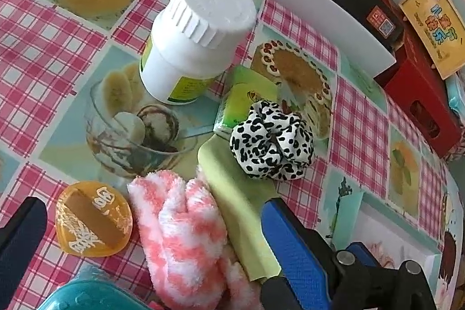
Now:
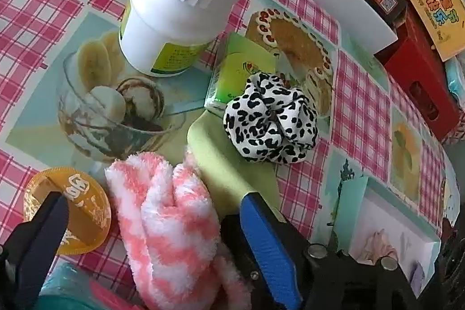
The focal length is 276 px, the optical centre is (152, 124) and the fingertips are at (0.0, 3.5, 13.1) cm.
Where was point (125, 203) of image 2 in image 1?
[145, 213]
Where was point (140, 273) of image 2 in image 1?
[157, 274]
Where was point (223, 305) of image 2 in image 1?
[228, 303]
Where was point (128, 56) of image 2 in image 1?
[148, 86]
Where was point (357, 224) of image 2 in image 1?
[353, 237]
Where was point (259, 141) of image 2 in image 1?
[260, 160]
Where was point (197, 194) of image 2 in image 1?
[205, 203]
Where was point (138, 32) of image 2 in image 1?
[158, 66]
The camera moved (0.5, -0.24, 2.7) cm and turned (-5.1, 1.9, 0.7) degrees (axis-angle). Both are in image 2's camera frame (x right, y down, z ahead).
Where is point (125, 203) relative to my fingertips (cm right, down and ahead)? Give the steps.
Match in image 1: (145, 213)
Lens distortion: small
Corrected for the turn = (145, 213) rotated by (5.1, -1.9, -0.7) degrees = (137, 187)
Parallax in y = 187 - 203 = -16 px
Pixels from centre = 187 - 124 = 63 px
Depth = (focal length × move down - pixels from centre × move ahead) / parallax = (276 × (-0.24) - 63 × 2.7) / (-16) = (-66.24 - 170.1) / (-16) = -236.34 / (-16) = 14.8 cm
Right of the camera ≈ -1.5 cm
Down from the camera ≈ 4.4 cm
From the fingertips = (right, down, depth) - fingertips = (-1.5, 4.4, 14.8) - (0.0, 3.5, 13.1) = (-1.5, 0.9, 1.7) cm
If I closed now, would that point be between the fingertips? maybe
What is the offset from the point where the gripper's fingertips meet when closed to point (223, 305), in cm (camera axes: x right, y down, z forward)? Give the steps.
Match in image 1: (228, 303)
Lens distortion: large, but it has little effect on this depth
Corrected for the turn = (228, 303) rotated by (5.1, -1.9, -0.7) degrees = (217, 268)
Parallax in y = 268 - 305 = -37 px
Pixels from centre = 268 - 124 = 144 px
Depth = (focal length × move down - pixels from centre × move ahead) / parallax = (276 × (-0.24) - 144 × 2.7) / (-37) = (-66.24 - 388.8) / (-37) = -455.04 / (-37) = 12.3 cm
Right of the camera ≈ 3.9 cm
Down from the camera ≈ 9.9 cm
From the fingertips = (right, down, depth) - fingertips = (3.9, 9.9, 12.3) - (0.0, 3.5, 13.1) = (3.9, 6.4, -0.8) cm
If I closed now, would that point be between the fingertips? no
